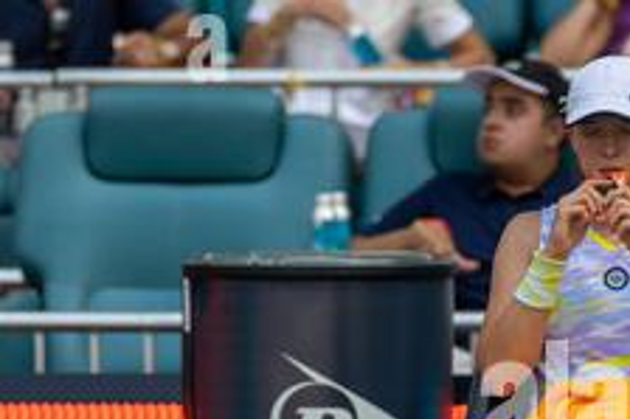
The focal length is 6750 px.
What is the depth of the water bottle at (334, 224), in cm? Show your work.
Endpoints: (331, 190), (333, 251)
True size ≈ 18.0 cm
Size in pixels = sqrt((333 - 331)^2 + (251 - 190)^2) = 61 px
Distance = focal length * true size / size in pixels = 6750 * 18.0 / 61 = 1991.8 cm
